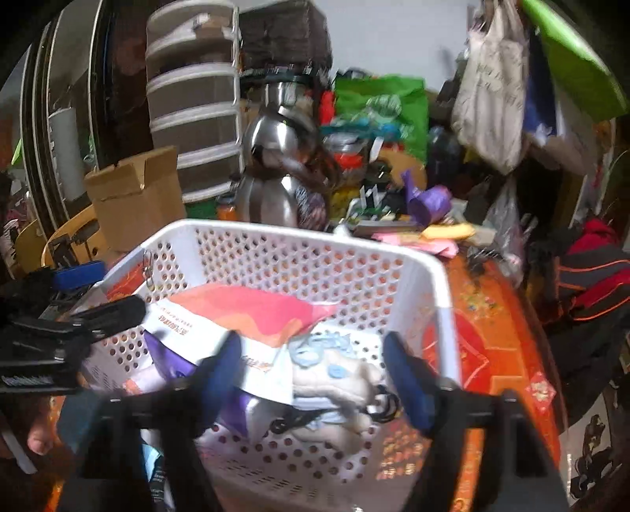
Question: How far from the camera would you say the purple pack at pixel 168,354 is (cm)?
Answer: 15.1 cm

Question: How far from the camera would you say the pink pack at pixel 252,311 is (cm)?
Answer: 19.1 cm

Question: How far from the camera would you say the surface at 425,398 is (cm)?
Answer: 6.7 cm

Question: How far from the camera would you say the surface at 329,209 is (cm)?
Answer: 38.5 cm

